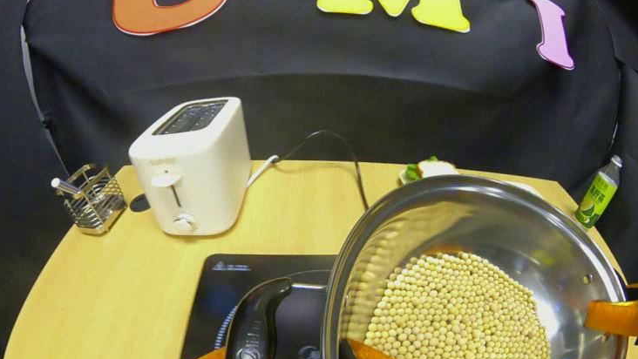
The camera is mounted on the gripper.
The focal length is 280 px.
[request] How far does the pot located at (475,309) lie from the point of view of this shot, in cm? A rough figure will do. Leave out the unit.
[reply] 17
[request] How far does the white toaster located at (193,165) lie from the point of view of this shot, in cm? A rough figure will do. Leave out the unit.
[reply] 29
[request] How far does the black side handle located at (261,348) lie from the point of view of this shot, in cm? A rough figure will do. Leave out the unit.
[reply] 9
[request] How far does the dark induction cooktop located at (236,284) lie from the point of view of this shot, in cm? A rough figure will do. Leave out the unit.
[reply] 24
